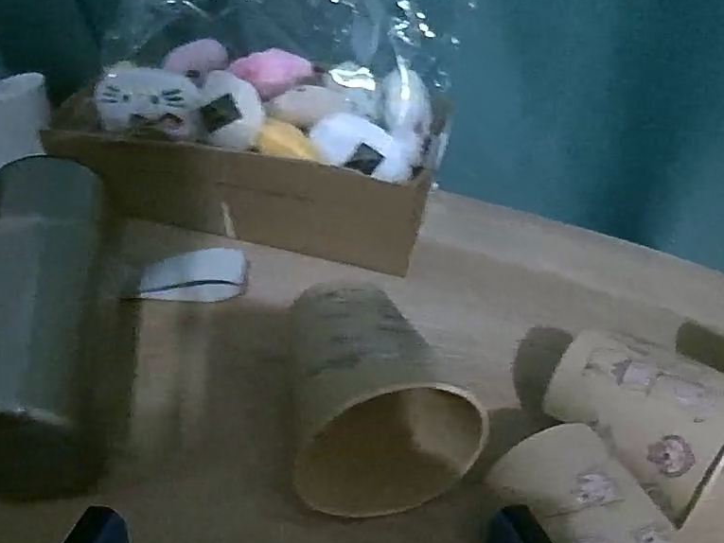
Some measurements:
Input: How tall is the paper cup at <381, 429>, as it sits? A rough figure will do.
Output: Around 7 centimeters
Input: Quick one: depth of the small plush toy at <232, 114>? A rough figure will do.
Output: Around 30 centimeters
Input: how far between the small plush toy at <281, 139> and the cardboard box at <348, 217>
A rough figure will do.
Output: Around 6 centimeters
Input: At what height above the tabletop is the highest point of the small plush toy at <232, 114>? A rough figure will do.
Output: Around 10 centimeters
